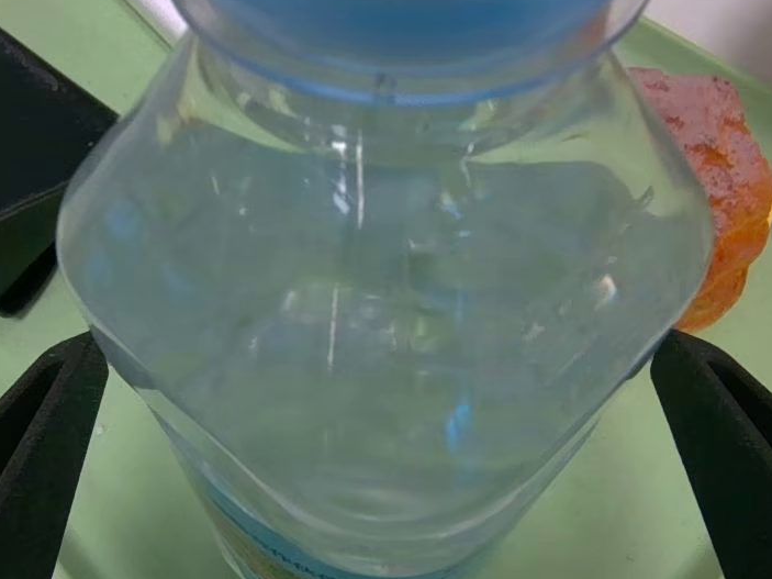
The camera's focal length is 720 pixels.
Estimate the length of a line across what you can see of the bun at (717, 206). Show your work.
Physical size ~ 6.1 cm
Opposite edges: (693, 75), (735, 303)
Size in pixels = sqrt((735 - 693)**2 + (303 - 75)**2) = 232 px
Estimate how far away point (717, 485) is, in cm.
9.8
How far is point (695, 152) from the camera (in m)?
0.167
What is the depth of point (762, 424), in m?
0.094
